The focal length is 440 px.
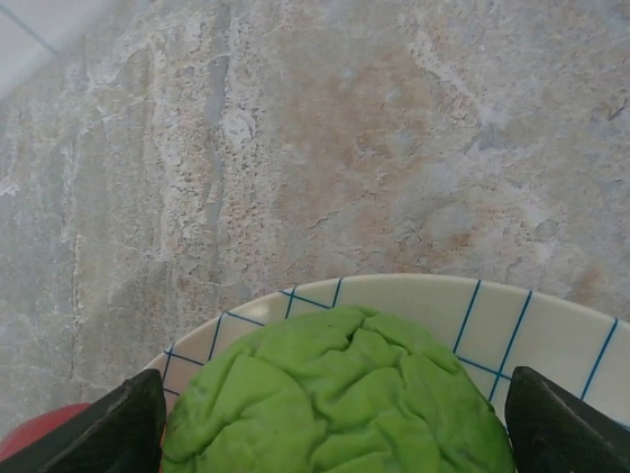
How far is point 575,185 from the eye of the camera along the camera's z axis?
122 mm

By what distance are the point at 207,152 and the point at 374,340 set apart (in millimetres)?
110

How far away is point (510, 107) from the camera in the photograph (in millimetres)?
132

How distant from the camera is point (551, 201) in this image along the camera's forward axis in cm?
12.3

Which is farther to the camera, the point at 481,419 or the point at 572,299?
the point at 572,299

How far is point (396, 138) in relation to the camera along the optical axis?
0.142 m

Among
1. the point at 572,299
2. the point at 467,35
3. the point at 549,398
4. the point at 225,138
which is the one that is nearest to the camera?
the point at 549,398

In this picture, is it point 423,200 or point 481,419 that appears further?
point 423,200

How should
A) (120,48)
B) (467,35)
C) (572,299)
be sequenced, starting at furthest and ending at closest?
(120,48) → (467,35) → (572,299)

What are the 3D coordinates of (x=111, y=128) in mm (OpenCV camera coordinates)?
(-85, -45, 184)

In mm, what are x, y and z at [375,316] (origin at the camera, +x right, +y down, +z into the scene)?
(13, 17, 92)

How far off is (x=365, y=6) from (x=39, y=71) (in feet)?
0.512

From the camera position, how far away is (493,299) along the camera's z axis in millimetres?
112

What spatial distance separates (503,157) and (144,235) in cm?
13.0

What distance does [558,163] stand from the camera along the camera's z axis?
4.90 inches

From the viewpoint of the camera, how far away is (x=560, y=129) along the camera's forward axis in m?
0.126

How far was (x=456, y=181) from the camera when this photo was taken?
133 millimetres

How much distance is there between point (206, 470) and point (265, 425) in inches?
0.56

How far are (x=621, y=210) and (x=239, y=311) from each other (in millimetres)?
112

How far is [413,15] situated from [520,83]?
0.044m

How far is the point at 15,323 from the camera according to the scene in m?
0.182

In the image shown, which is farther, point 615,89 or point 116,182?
point 116,182

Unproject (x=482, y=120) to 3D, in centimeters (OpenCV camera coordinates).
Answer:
(5.2, -3.6, 13.4)
